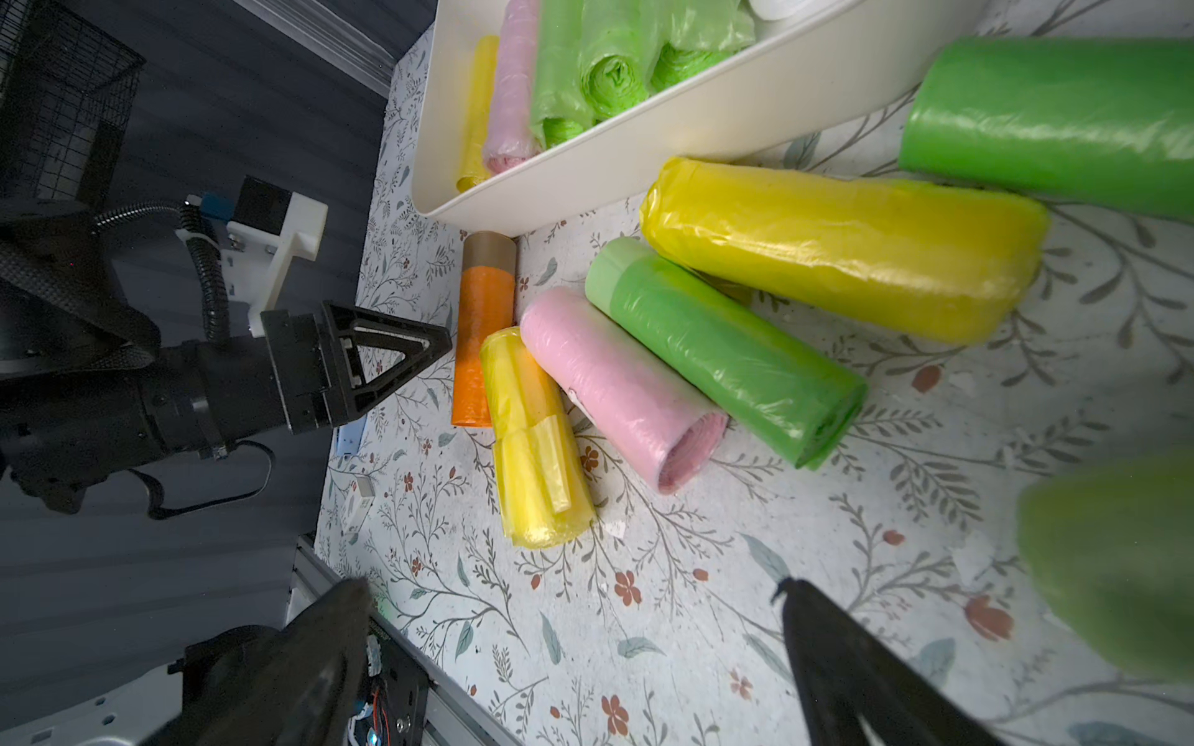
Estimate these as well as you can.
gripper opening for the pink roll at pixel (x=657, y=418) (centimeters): 4.5
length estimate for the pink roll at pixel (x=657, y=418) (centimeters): 13.5
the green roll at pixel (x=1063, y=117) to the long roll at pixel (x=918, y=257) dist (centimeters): 5.2
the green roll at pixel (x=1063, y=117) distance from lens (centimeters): 12.9
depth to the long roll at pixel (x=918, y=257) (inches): 5.5
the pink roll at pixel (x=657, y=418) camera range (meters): 0.194
